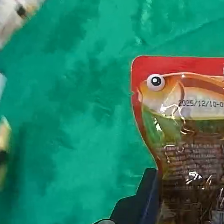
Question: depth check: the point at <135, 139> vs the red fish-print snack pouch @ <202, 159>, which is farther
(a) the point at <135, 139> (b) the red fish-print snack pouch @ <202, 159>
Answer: a

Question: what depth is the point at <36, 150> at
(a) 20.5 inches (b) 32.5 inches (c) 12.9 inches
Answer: c

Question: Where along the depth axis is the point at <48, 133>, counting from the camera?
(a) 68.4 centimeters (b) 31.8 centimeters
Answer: b

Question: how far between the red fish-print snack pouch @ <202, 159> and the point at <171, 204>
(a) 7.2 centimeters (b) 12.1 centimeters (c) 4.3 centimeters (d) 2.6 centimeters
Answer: d

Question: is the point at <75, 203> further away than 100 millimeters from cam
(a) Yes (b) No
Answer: a

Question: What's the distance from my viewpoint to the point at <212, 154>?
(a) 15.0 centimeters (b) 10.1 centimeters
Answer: b

